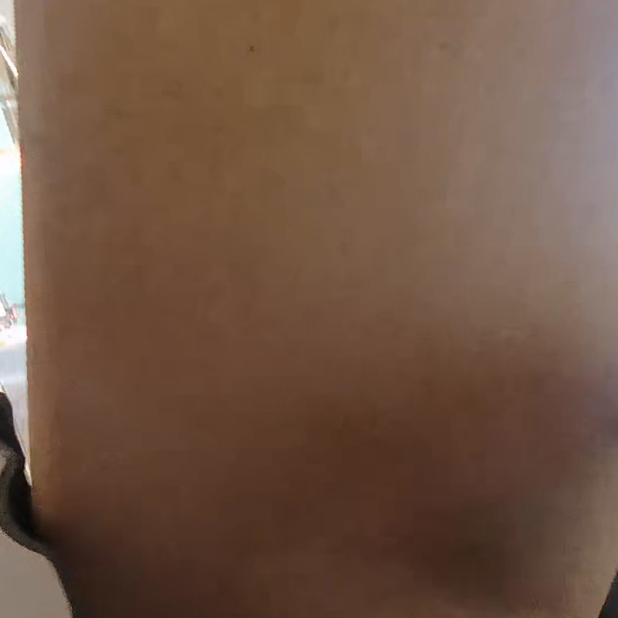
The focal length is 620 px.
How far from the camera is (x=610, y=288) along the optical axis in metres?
0.09

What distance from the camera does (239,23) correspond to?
0.08 metres

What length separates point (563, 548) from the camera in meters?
0.10

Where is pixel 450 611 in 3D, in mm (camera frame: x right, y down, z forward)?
(24, 52, 98)

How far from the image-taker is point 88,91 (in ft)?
0.25

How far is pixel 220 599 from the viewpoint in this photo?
9.2 centimetres

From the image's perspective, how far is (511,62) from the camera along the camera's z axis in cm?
8.3

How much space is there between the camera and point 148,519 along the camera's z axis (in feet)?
0.29

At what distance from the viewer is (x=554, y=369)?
0.09 meters

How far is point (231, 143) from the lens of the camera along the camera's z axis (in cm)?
8.0

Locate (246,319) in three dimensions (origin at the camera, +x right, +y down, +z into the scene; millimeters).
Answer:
(-8, 3, 84)

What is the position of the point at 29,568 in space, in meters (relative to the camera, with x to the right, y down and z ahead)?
(-0.034, 0.033, 0.075)
